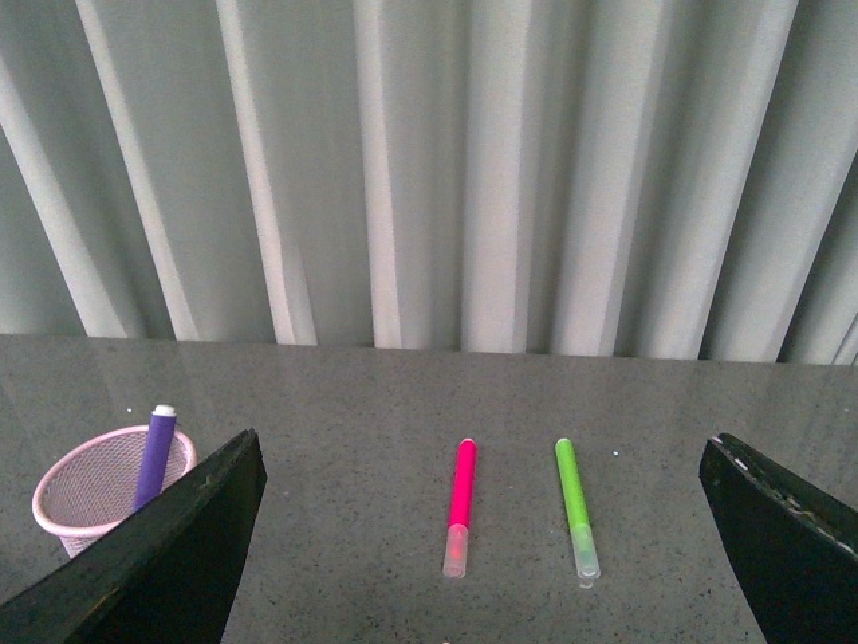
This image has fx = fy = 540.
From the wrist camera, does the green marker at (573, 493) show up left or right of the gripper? For alignment with the green marker at (573, 493), the direction of travel is right.
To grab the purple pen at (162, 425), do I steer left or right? In the photo, the purple pen at (162, 425) is found to the left of the gripper.
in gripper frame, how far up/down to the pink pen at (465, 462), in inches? The TCP, moving up or down in the gripper's frame to center on the pink pen at (465, 462), needs to go 10 inches down.
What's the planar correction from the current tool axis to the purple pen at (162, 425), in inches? The alignment correction needed for the purple pen at (162, 425) in the end effector's frame is 7 inches to the left and 6 inches down.
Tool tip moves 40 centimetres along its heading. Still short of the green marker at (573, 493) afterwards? no
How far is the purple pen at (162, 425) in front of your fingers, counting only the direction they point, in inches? To be level with the purple pen at (162, 425), the gripper must still advance 7 inches.
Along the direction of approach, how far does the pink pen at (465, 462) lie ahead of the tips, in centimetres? In the gripper's forward direction, the gap from the tips to the pink pen at (465, 462) measures 26 centimetres.
